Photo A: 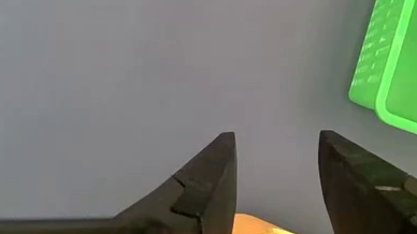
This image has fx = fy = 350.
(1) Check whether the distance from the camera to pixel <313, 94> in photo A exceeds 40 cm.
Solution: No.
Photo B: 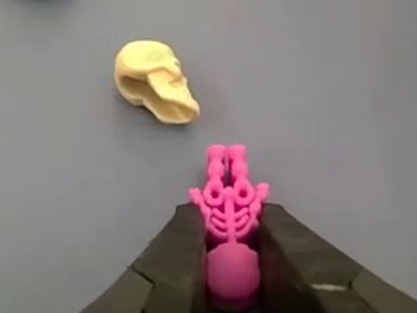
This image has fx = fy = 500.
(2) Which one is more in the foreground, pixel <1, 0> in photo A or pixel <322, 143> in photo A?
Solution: Pixel <322, 143> in photo A.
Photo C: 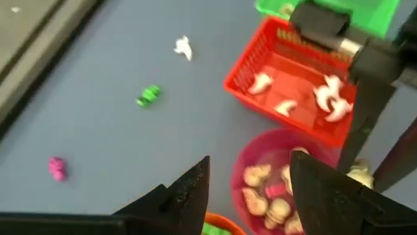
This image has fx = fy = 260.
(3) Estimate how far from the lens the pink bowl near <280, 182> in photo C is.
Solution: 30.3 cm.
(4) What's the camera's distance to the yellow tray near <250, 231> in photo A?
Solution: 15.6 cm.
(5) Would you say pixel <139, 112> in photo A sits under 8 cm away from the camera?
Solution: No.
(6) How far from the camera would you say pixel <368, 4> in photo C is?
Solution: 35.3 cm.
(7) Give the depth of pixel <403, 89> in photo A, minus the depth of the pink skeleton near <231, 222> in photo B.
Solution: 9.5 cm.
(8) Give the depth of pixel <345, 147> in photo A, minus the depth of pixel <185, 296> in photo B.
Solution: 2.4 cm.
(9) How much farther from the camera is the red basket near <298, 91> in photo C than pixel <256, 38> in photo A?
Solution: 15.0 cm.
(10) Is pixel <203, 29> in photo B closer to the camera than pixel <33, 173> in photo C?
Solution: Yes.
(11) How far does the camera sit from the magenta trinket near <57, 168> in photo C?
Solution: 35.2 cm.
